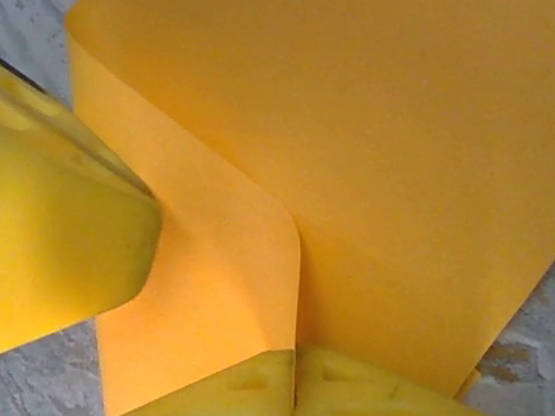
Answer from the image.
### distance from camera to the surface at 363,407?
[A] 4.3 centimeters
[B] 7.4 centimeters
[B]

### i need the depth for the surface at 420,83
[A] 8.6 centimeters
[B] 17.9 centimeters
[A]

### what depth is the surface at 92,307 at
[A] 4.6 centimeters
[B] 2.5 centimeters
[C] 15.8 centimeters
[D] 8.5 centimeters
[D]

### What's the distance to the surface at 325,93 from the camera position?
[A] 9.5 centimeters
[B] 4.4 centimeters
[A]

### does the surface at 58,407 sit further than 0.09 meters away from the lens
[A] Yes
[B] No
[A]

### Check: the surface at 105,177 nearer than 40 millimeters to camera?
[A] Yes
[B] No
[B]

